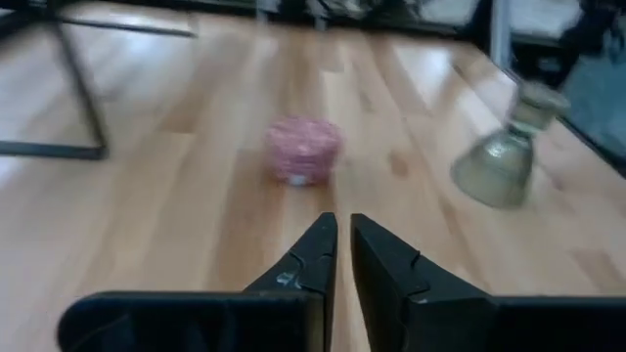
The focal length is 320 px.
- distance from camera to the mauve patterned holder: 9.7 inches.
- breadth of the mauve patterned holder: 2.1 inches.
